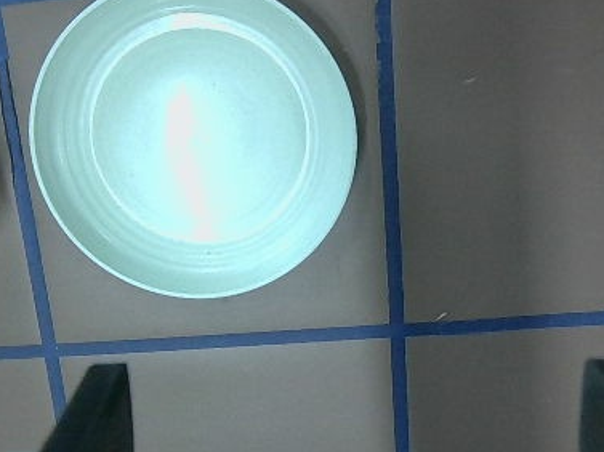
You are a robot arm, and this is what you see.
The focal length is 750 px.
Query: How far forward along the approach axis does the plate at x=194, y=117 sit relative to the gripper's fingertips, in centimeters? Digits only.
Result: 31.3
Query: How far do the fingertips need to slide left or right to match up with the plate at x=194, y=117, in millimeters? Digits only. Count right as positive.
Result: -85
